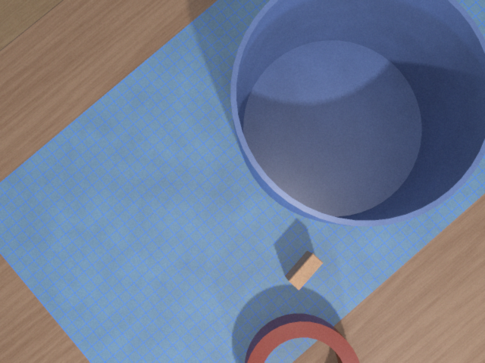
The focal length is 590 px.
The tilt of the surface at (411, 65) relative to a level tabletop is 87 deg.
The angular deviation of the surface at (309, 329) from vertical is 90 deg.
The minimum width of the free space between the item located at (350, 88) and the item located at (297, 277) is 3 centimetres.
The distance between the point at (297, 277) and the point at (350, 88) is 19 centimetres.
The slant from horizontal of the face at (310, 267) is 0 deg.
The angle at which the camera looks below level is 86 deg.
